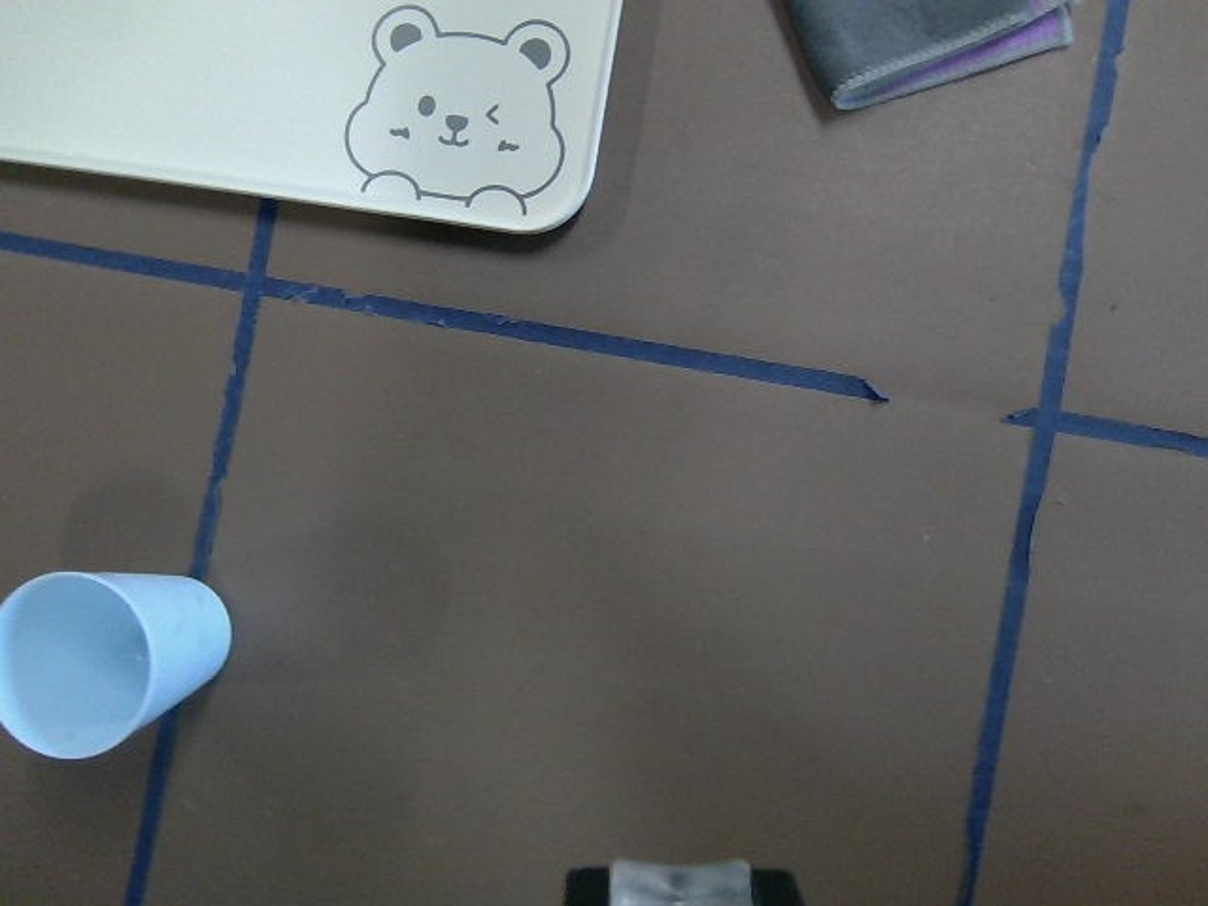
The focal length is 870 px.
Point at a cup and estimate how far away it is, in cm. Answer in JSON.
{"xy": [102, 650], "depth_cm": 42.5}
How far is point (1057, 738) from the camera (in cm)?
40.3
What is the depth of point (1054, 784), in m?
0.402
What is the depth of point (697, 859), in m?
0.416
